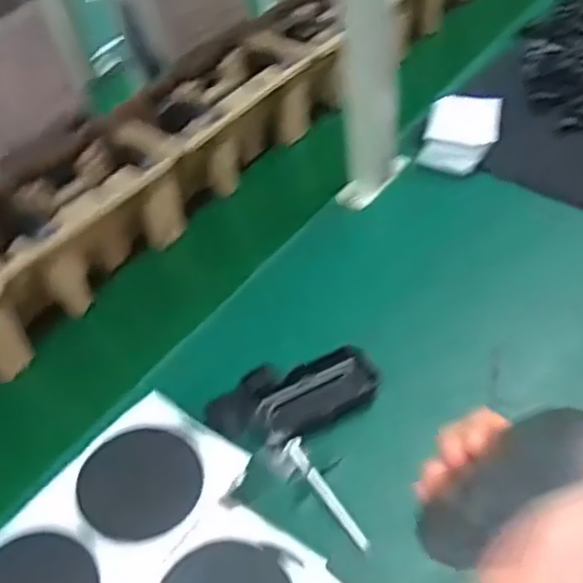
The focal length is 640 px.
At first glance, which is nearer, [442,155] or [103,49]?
[442,155]

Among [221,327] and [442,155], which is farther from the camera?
[442,155]

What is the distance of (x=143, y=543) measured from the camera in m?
0.441

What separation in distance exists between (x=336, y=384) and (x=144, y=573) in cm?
23.2

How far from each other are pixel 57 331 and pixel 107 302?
0.070 m

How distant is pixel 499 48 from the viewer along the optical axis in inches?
38.58

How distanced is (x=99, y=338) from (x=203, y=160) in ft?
0.760

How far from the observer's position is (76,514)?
0.458 metres

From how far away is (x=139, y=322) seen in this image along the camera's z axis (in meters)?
0.742

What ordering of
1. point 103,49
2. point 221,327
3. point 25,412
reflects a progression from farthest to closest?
point 103,49, point 221,327, point 25,412

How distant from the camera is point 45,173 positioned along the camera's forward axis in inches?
27.85

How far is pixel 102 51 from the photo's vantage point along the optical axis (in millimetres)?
1075

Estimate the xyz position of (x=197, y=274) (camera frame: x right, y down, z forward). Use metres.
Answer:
(-0.117, -0.022, 0.797)

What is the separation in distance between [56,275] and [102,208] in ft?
0.274

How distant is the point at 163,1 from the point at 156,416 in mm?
525

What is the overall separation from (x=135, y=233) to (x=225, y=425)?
0.272 meters

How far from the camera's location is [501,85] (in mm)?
864

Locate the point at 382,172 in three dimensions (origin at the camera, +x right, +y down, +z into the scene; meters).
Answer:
(0.106, -0.138, 0.750)

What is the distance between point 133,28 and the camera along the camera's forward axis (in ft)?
2.764

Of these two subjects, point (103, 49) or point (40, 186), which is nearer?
point (40, 186)

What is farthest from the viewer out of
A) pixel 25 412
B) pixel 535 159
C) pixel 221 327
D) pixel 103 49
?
pixel 103 49

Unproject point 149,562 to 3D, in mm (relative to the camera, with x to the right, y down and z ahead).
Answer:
(-96, 183, 430)

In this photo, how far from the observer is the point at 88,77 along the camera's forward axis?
103.5cm
